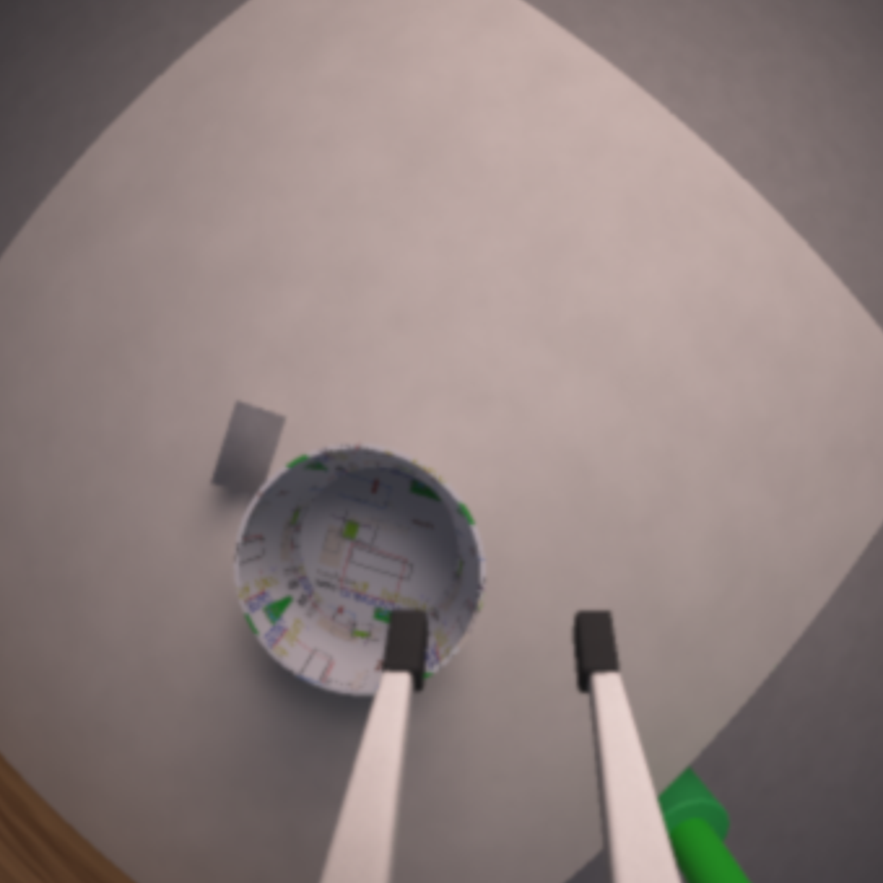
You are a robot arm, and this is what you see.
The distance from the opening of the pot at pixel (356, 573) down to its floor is 12 cm.
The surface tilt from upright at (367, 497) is 90 degrees.
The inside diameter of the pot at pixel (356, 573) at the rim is 16 cm.
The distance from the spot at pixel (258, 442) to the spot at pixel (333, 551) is 11 cm.
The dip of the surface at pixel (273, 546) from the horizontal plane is 84 degrees.
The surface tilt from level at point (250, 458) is 52 degrees.
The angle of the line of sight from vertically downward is 2 degrees.
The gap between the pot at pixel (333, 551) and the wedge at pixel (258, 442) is 4 cm.
